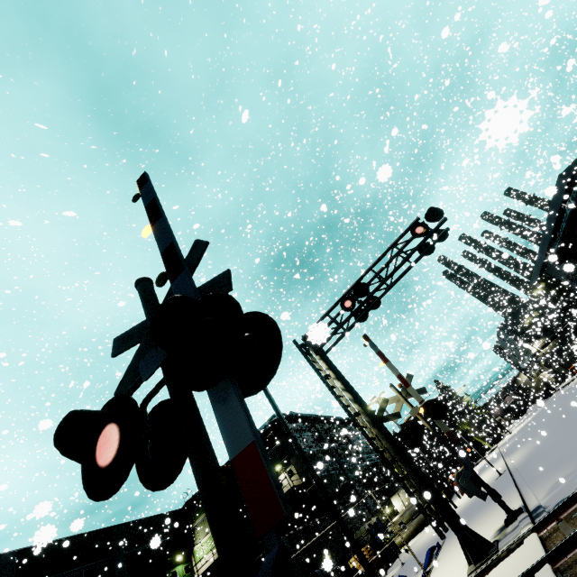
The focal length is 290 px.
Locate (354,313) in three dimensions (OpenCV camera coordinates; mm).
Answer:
(2808, 1051, 12227)

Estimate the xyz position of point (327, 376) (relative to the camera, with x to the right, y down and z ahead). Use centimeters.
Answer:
(162, 363, 1191)

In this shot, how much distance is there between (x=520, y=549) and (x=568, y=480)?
4.55 m

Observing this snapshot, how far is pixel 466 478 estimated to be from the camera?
945 cm

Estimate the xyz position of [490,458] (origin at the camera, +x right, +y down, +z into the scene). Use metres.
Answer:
(24.88, 20.89, 35.47)

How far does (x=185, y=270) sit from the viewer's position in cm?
311

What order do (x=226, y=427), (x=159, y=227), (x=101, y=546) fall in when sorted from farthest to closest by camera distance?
(x=101, y=546) → (x=159, y=227) → (x=226, y=427)

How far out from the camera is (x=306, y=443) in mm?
32000

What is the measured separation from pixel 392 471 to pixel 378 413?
209 cm

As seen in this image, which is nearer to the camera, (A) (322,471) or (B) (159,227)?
(B) (159,227)

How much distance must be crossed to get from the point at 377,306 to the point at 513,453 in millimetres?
25320

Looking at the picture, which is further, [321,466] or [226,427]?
[321,466]

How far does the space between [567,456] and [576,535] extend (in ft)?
30.7

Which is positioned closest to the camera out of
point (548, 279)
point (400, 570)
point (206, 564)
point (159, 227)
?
point (159, 227)

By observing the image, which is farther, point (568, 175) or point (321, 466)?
point (568, 175)

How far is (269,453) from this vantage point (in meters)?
30.1

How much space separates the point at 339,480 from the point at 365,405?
2551cm

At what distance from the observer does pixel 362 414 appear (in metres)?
10.8

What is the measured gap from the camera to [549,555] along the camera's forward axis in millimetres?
5152

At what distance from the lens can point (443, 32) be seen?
13.5 feet

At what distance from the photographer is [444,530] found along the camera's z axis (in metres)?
8.79

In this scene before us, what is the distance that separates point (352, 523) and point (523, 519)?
78.3 ft

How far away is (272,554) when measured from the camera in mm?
1561
